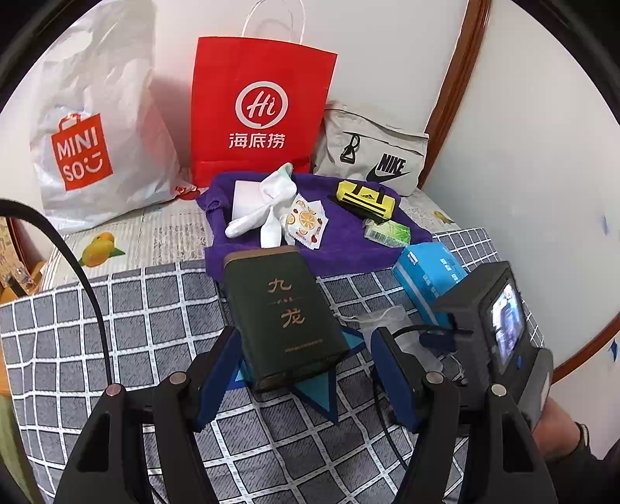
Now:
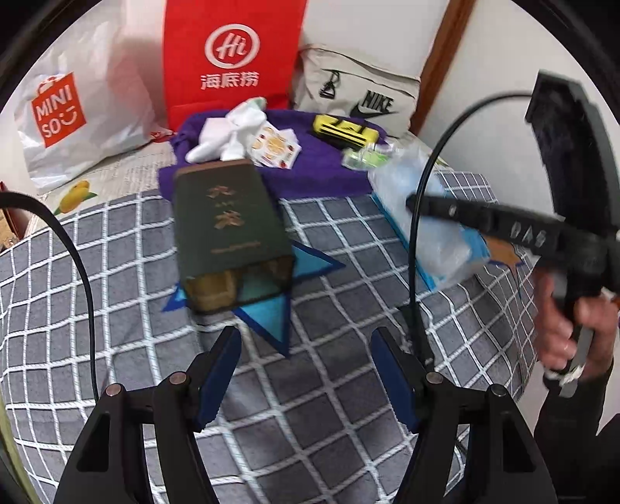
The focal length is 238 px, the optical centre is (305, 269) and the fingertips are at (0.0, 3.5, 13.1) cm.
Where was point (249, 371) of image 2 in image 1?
[306, 437]
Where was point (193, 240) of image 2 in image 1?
[263, 338]
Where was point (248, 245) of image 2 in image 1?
[312, 343]
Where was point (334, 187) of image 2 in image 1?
[362, 265]
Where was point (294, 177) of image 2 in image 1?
[329, 258]
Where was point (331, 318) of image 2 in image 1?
[367, 389]
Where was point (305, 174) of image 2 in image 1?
[339, 256]
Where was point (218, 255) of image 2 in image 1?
[288, 353]
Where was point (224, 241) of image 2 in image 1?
[291, 340]
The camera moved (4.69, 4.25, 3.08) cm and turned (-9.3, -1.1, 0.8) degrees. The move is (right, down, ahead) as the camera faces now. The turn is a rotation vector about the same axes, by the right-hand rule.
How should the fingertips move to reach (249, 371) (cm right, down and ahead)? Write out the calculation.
In image 1: (306, 437)
Lens distortion: too large to triangulate
Depth ~ 16.0 cm
Right of the camera ~ -4.1 cm
Down from the camera ~ 7.5 cm
Offset = (right, down, depth) - fingertips = (-4.1, 7.5, 16.0) - (0.0, 3.5, 13.1) = (-4.1, 4.0, 2.9) cm
Would closing now pinch that exact spot? no
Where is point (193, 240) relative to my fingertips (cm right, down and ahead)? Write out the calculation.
In image 1: (263, 338)
Lens distortion: too large to triangulate
Depth ~ 14.4 cm
Right of the camera ~ -7.4 cm
Down from the camera ~ -1.9 cm
Offset = (right, down, depth) - fingertips = (-7.4, -1.9, 14.4) - (0.0, 3.5, 13.1) = (-7.4, -5.4, 1.3) cm
Would closing now pinch that exact spot? no
